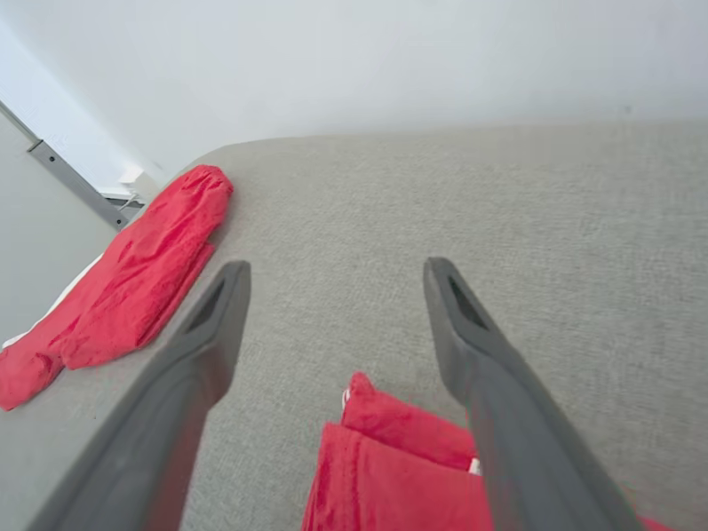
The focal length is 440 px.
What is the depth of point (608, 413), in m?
0.186
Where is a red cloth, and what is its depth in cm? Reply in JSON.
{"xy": [116, 308], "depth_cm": 35.3}
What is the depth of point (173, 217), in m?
0.408
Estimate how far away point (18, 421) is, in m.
0.375
